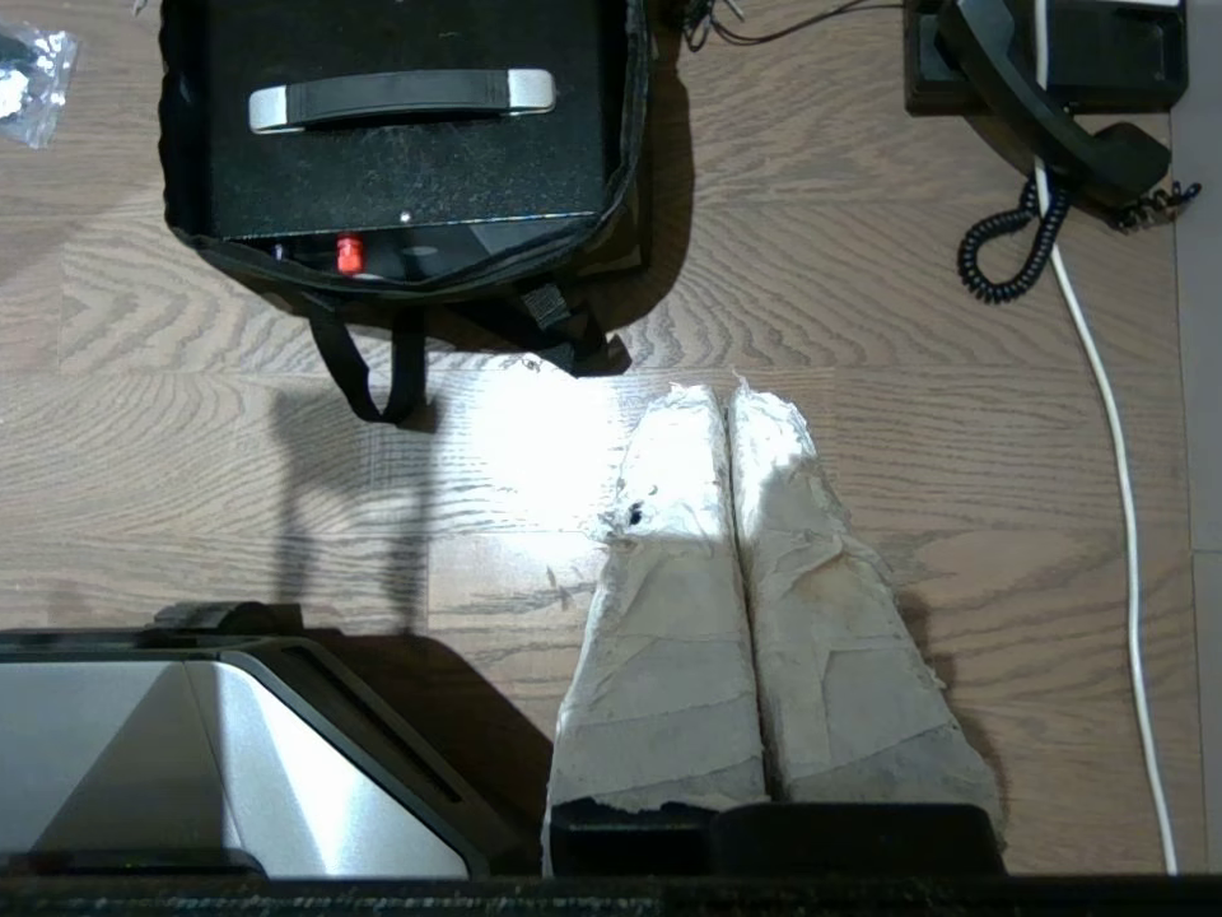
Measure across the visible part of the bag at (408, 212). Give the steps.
True size ≈ 30.7 cm
Edge pixels: (166, 212), (644, 212)
Size in the image = 644 - 166 = 478 px
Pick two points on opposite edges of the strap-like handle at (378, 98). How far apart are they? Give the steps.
True size ≈ 19.9 cm
Edge pixels: (249, 109), (553, 85)
Size in the image = √((553 - 249)² + (109 - 85)²) = 305 px
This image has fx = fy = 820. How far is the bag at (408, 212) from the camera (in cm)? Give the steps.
Distance = focal length · true size / size in the image = 820 · 30.7 / 478 = 52.7 cm
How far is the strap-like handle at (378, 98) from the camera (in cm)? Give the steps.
Distance = focal length · true size / size in the image = 820 · 19.9 / 305 = 53.5 cm
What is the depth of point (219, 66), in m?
0.534
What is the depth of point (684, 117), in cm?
68.3
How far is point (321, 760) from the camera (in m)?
0.399
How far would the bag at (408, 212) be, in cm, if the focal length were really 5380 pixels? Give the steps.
Distance = focal length · true size / size in the image = 5380 · 30.7 / 478 = 345.5 cm
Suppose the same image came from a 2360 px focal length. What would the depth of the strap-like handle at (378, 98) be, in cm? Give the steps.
Distance = focal length · true size / size in the image = 2360 · 19.9 / 305 = 154.0 cm
